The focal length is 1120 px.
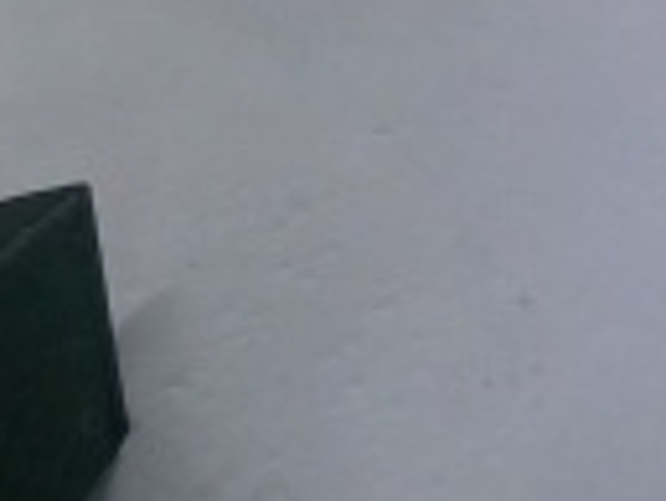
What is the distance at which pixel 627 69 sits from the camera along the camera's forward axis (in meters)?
0.110

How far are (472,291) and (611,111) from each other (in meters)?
0.024

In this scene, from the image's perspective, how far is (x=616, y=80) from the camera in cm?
11.0

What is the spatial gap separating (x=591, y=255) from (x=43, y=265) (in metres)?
0.047

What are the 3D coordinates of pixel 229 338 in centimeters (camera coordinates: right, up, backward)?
(-0.9, -0.8, -10.5)

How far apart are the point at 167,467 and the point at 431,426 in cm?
2.3

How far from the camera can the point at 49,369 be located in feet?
0.278

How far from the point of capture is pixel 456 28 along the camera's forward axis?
116 mm

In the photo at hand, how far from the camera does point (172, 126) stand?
11.6 cm

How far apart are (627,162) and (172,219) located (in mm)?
44

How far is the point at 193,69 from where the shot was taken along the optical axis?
0.387ft

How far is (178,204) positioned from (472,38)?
3.3 centimetres

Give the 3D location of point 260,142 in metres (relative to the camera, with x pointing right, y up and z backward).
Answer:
(-0.006, 0.011, -0.113)

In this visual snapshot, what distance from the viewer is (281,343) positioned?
0.104 meters

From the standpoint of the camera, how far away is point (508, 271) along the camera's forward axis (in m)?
0.103

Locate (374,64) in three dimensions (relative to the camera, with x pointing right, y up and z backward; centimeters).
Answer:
(0.5, 1.9, -11.5)

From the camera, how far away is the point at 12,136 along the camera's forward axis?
11.8 cm
